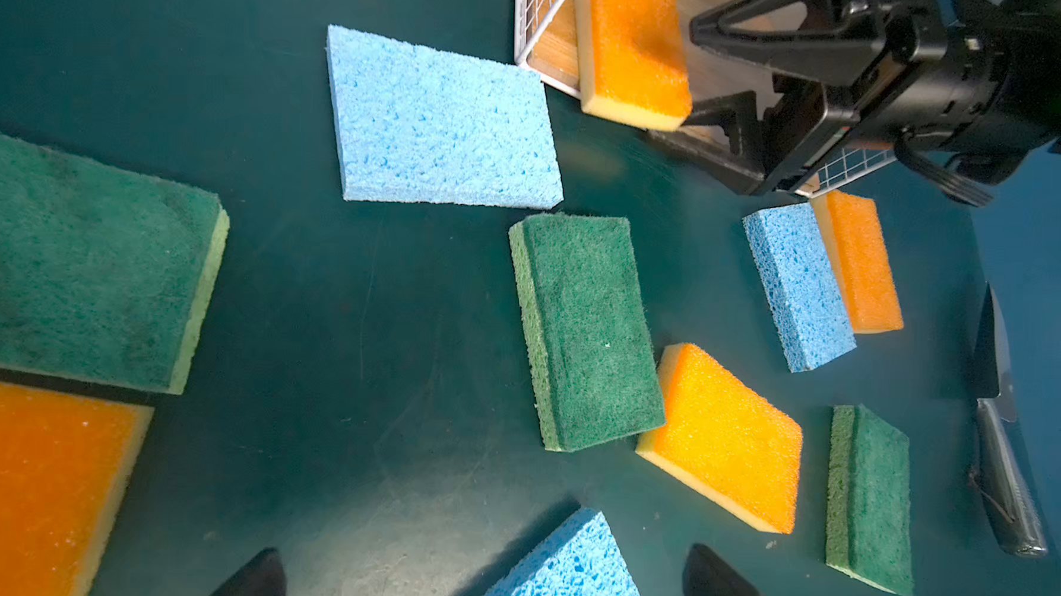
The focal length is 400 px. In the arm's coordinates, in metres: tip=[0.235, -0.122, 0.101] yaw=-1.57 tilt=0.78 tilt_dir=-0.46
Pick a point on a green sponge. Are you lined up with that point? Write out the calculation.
Green sponge: pixel (73, 252)
Spot straight below the gripper: (402, 483)
Gap right in the image ≈ -0.116 m
Gap up in the image ≈ 0.078 m
Image right, in the arm's axes = (cos(yaw), sin(yaw)) = (cos(-1.57), sin(-1.57)) = (0.001, -1.000)
Image up, in the arm's axes = (-sin(yaw), cos(yaw)) = (1.000, 0.001)
Move = gap right · image right + gap up · image up = -0.116 · (0.001, -1.000) + 0.078 · (1.000, 0.001) = (0.078, 0.116) m
Target = tip + move = (0.235, -0.122) + (0.078, 0.116) = (0.313, -0.006) m
Length of the move = √(0.078² + 0.116²) = 0.140 m
Lined up (within 0.02 m)? 0.140 ≥ 0.02, so no
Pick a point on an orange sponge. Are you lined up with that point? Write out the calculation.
Orange sponge: pixel (726, 442)
Spot straight below the gripper: (402, 483)
Gap right in the image ≈ 0.187 m
Gap up in the image ≈ 0.011 m
Image right, in the arm's axes = (cos(yaw), sin(yaw)) = (cos(-1.57), sin(-1.57)) = (0.001, -1.000)
Image up, in the arm's axes = (-sin(yaw), cos(yaw)) = (1.000, 0.001)
Move = gap right · image right + gap up · image up = 0.187 · (0.001, -1.000) + 0.011 · (1.000, 0.001) = (0.011, -0.187) m
Target = tip + move = (0.235, -0.122) + (0.011, -0.187) = (0.246, -0.309) m
Length of the move = √(0.011² + (-0.187)²) = 0.187 m
Lined up (within 0.02 m)? 0.187 ≥ 0.02, so no
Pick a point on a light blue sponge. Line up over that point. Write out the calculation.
Light blue sponge: pixel (809, 311)
Spot straight below the gripper: (402, 483)
Gap right in the image ≈ 0.302 m
Gap up in the image ≈ 0.097 m
Image right, in the arm's axes = (cos(yaw), sin(yaw)) = (cos(-1.57), sin(-1.57)) = (0.001, -1.000)
Image up, in the arm's axes = (-sin(yaw), cos(yaw)) = (1.000, 0.001)
Move = gap right · image right + gap up · image up = 0.302 · (0.001, -1.000) + 0.097 · (1.000, 0.001) = (0.097, -0.302) m
Target = tip + move = (0.235, -0.122) + (0.097, -0.302) = (0.332, -0.424) m
Length of the move = √(0.097² + (-0.302)²) = 0.317 m
Already lined up (within 0.02 m)? 0.317 ≥ 0.02, so no
